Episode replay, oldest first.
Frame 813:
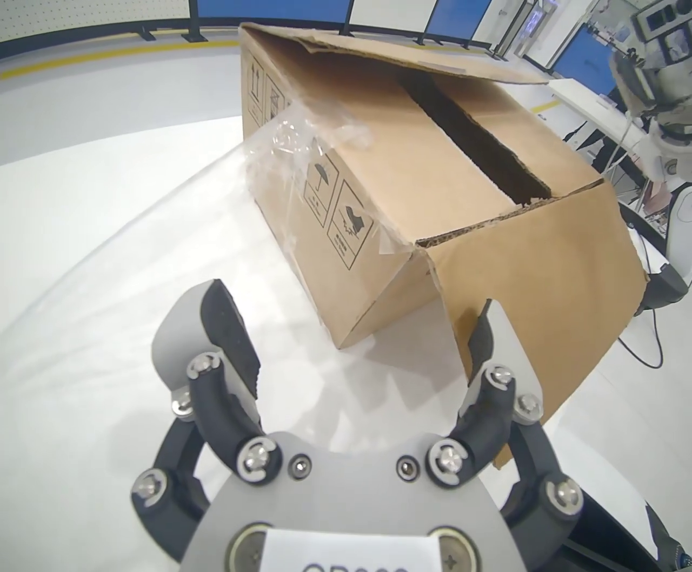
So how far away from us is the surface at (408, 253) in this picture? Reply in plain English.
Roughly 0.129 m.
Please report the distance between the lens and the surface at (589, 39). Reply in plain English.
I'd estimate 3.793 m.
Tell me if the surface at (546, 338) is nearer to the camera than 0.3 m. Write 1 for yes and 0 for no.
1
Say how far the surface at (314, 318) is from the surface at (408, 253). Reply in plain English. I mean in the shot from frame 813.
0.158 m or so.
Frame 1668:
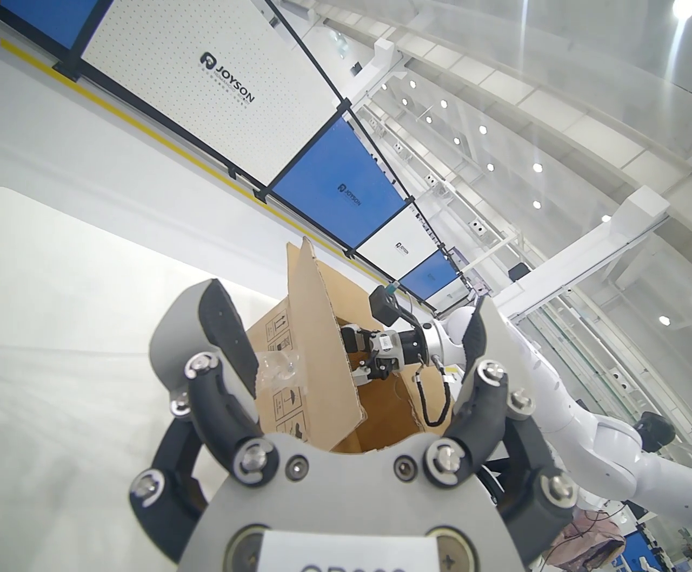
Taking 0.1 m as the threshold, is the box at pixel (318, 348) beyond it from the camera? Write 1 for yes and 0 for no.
1
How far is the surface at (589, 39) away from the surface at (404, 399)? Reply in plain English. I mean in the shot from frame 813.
Around 6.968 m, point to point.
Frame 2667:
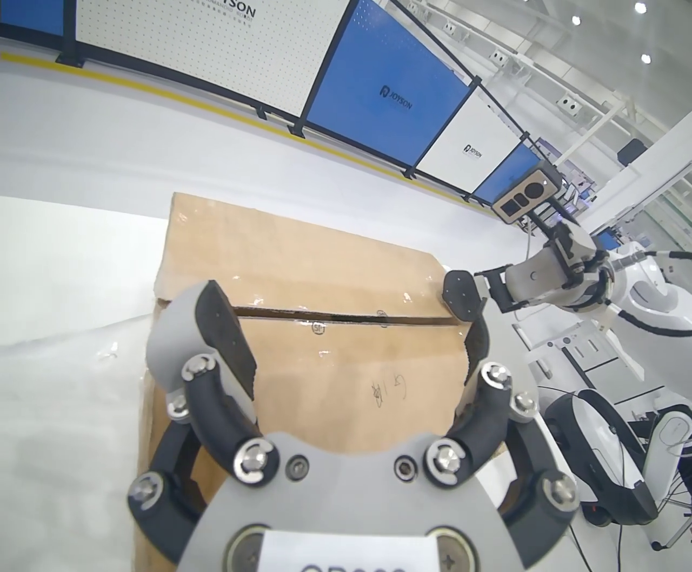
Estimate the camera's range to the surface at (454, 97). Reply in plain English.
Close to 2.431 m.
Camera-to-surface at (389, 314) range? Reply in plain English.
Looks like 0.212 m.
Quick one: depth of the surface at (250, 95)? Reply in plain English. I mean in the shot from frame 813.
I'd say 0.218 m.
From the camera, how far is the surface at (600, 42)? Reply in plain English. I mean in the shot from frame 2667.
Close to 4.578 m.
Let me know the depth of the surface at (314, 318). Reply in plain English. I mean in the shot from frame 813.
Approximately 0.264 m.
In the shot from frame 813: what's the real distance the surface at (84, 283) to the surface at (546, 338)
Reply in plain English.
That's roughly 0.356 m.
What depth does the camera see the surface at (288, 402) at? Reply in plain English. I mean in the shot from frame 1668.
About 0.306 m from the camera.
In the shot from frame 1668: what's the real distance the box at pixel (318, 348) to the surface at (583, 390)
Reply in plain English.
My estimate is 10.568 m.
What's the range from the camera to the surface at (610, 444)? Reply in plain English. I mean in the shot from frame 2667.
It's about 1.276 m away.
